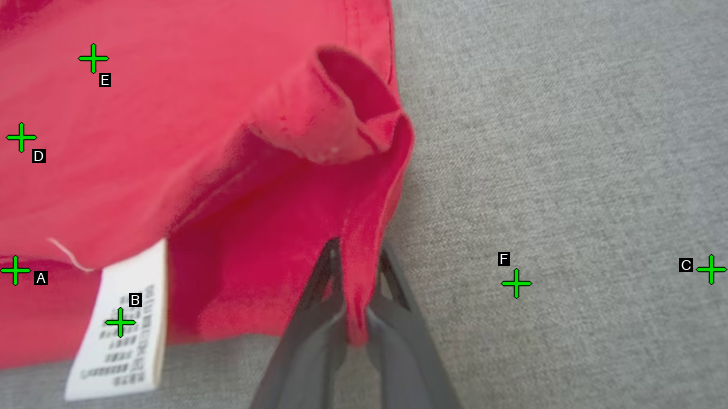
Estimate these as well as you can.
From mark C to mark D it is 0.27 m.
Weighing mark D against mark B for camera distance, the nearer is mark B.
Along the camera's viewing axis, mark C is 0.10 m out.
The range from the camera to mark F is 0.10 m.
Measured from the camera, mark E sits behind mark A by 0.07 m.
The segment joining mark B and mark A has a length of 0.08 m.
